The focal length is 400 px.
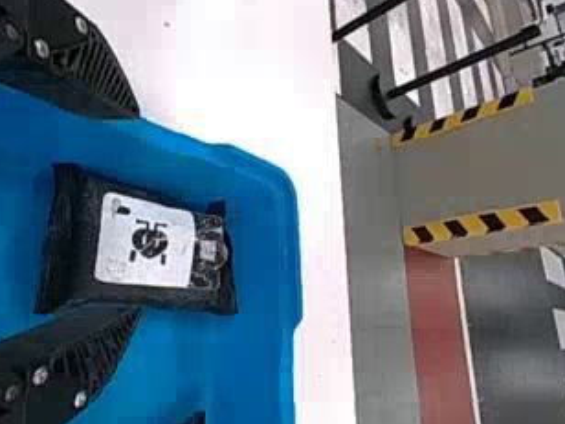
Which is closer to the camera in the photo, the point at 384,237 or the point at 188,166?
the point at 188,166

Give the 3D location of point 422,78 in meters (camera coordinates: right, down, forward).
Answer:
(0.865, -0.828, 2.456)

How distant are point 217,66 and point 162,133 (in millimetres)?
179

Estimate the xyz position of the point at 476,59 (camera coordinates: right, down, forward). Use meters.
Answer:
(1.109, -0.875, 2.278)

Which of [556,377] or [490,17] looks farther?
[490,17]

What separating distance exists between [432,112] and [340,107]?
1.489 m

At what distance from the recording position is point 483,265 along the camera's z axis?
11.755 feet

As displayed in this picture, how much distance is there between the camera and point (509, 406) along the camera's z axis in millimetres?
3306

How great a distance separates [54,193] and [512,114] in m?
2.344

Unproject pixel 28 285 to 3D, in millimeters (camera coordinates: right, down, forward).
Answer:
(-151, 44, 233)

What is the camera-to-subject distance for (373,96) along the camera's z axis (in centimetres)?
251.7

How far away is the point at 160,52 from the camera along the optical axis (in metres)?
0.344

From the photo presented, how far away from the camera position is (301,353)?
15.88 inches

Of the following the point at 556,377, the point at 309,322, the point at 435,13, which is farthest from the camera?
the point at 556,377

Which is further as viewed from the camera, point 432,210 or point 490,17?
point 490,17

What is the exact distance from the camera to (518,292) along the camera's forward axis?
4.327 metres

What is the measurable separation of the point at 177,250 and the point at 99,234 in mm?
53

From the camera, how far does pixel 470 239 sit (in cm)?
225.4

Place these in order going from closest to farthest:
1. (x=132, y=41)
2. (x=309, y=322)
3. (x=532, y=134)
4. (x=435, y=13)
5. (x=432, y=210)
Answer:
(x=132, y=41) → (x=309, y=322) → (x=532, y=134) → (x=432, y=210) → (x=435, y=13)

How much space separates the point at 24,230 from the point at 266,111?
0.276 metres

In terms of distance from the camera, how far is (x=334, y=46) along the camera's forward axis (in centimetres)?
226.9

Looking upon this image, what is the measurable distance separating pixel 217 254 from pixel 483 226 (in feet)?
6.933

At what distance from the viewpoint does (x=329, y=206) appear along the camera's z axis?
495mm
